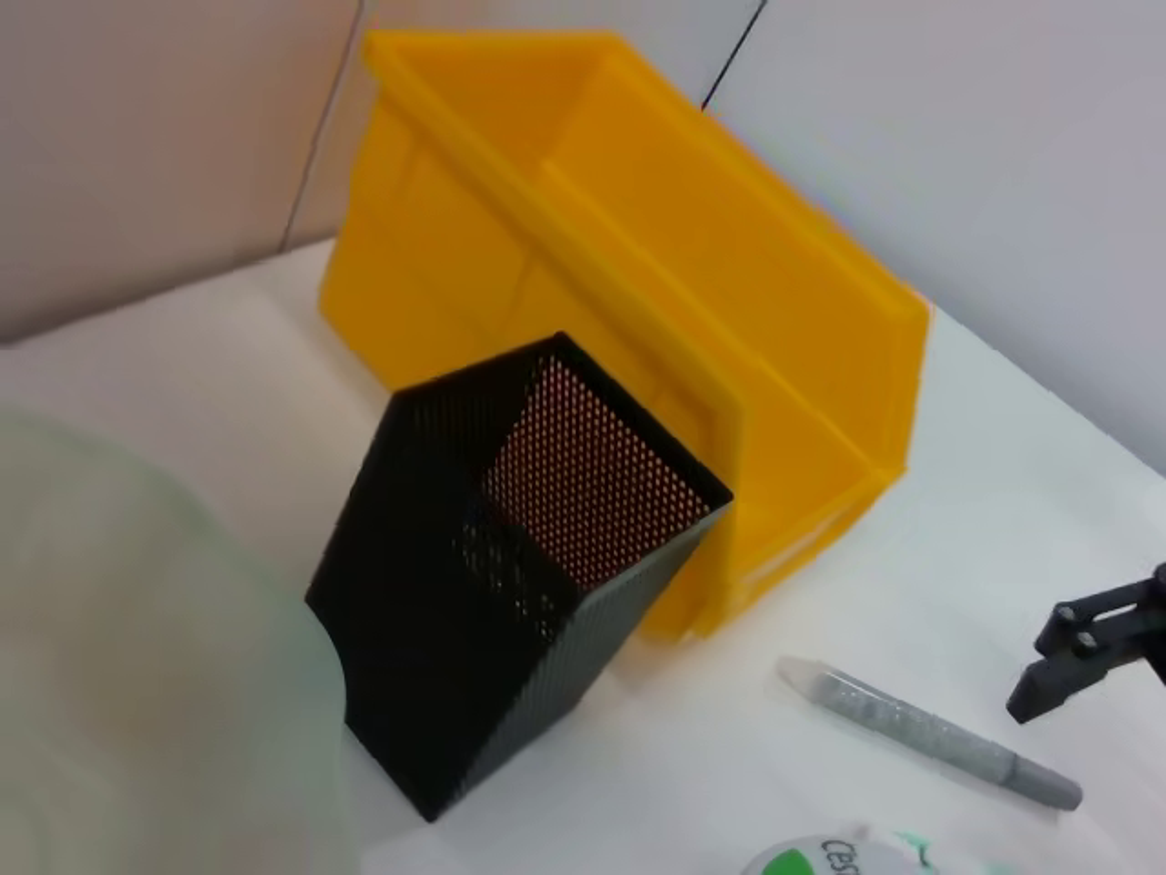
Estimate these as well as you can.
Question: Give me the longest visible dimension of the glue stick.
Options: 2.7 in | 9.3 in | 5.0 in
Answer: 5.0 in

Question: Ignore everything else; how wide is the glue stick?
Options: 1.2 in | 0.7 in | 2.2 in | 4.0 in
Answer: 0.7 in

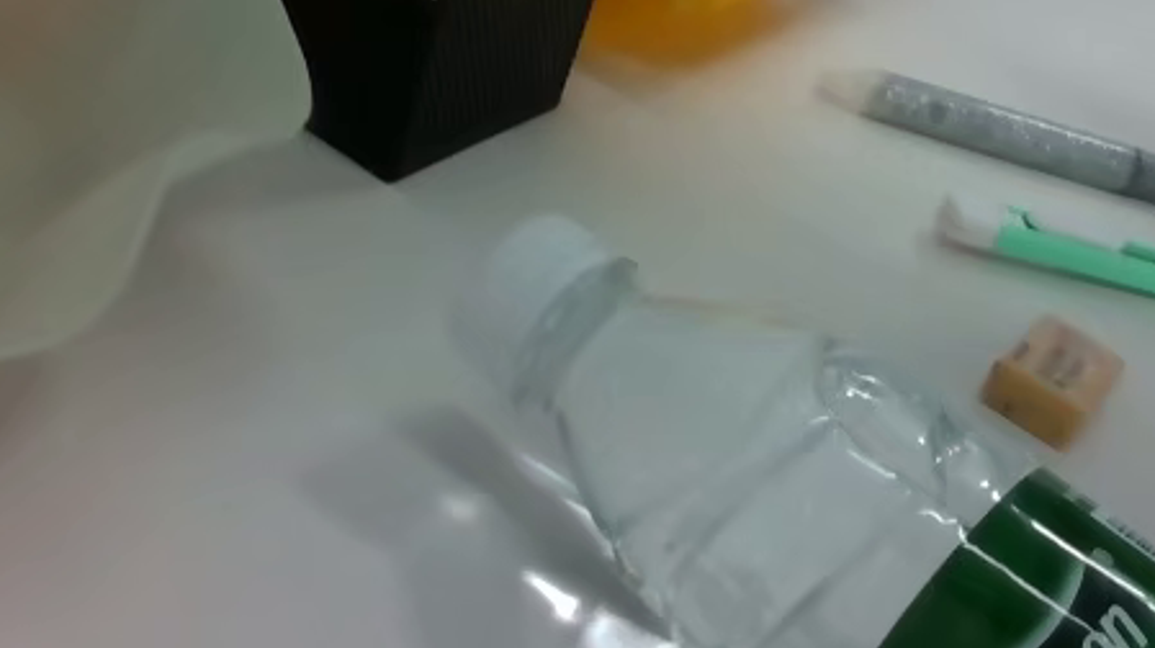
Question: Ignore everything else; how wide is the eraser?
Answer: 0.9 in

